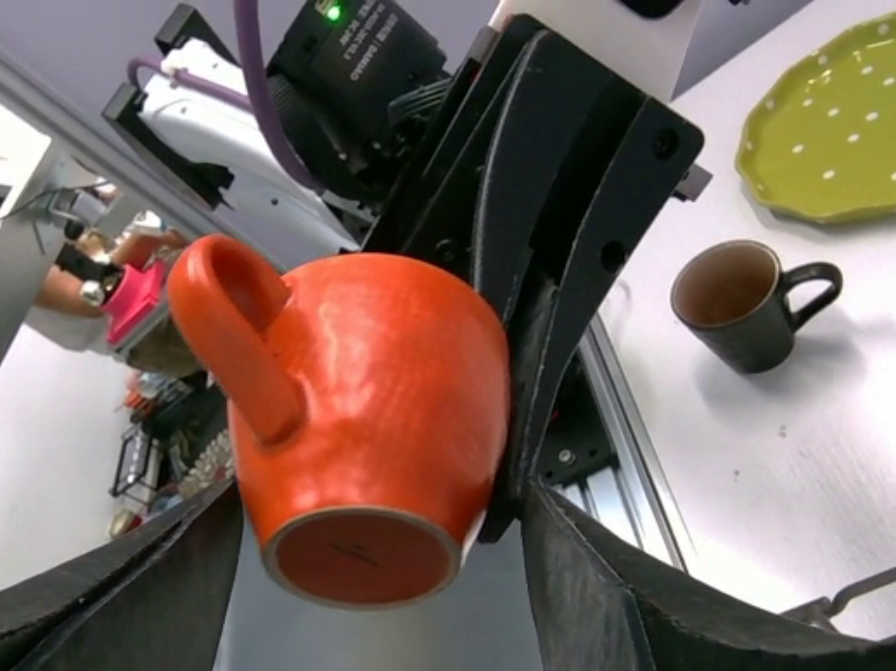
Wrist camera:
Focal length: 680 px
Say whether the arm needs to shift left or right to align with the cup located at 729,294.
Right
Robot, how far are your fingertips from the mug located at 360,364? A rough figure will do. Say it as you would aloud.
Four centimetres
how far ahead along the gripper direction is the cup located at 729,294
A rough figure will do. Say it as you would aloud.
Twenty-nine centimetres
